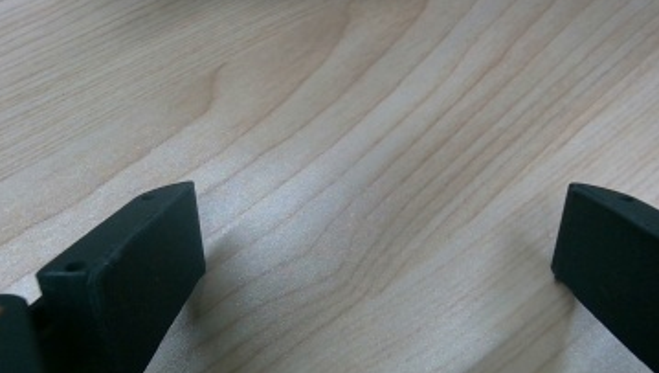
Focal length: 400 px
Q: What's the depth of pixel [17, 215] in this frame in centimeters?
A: 12.9
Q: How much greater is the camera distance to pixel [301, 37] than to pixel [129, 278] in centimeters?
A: 9.1
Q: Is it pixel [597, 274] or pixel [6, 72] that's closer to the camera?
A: pixel [597, 274]
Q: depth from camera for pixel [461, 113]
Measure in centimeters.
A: 14.1
